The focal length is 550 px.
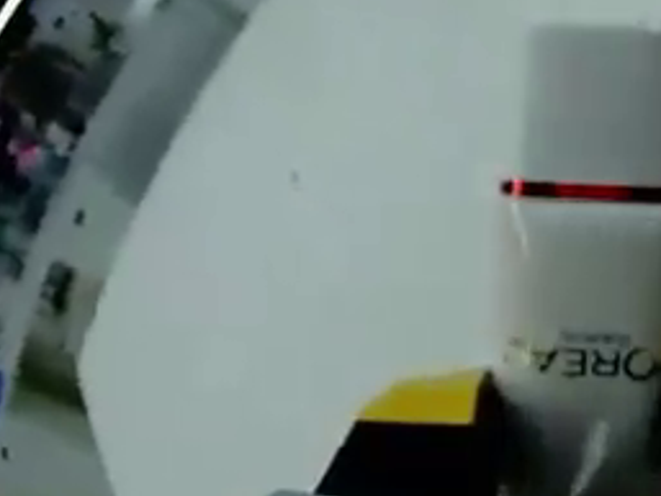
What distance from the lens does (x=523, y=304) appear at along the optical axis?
0.102m

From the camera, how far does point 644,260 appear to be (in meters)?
0.089

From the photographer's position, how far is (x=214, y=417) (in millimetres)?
499

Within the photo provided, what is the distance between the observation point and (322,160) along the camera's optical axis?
20.75 inches

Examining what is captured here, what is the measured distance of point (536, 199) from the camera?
98 millimetres

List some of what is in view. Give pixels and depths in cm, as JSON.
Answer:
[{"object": "round white table", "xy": [433, 145], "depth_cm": 40.5}]

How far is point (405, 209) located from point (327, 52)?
1.081 ft

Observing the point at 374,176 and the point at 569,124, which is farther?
the point at 374,176

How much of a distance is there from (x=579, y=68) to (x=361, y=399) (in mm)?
298

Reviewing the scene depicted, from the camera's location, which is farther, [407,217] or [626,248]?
[407,217]

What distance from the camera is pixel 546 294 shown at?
0.324 feet

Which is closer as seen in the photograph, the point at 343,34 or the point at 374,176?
the point at 374,176

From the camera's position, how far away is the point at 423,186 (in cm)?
39.3

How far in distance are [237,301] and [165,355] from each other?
171mm

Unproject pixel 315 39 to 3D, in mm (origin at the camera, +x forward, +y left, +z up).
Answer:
(706, 32, 271)

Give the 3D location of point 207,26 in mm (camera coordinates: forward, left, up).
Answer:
(1125, 301, 448)

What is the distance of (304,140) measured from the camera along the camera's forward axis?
1.906 feet

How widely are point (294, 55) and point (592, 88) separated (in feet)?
2.270
